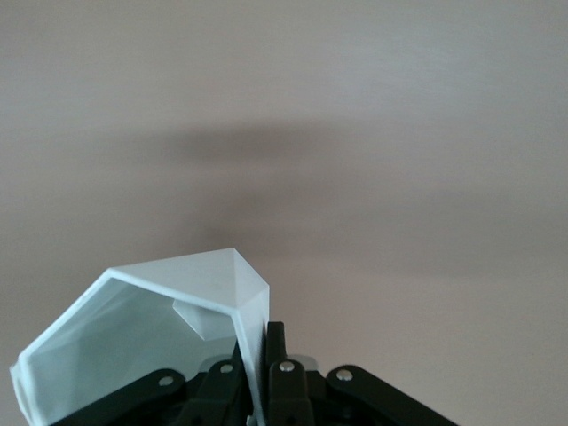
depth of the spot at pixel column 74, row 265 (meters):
0.370
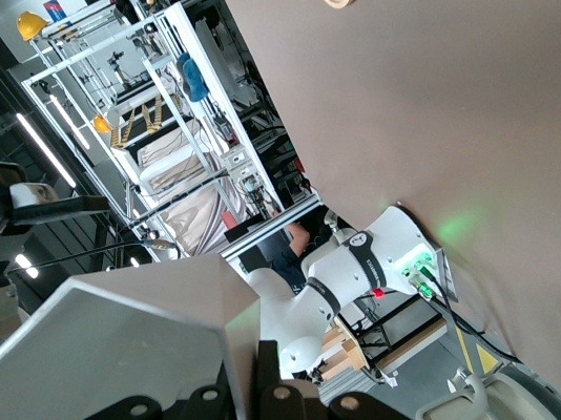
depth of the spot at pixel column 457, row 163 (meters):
0.606
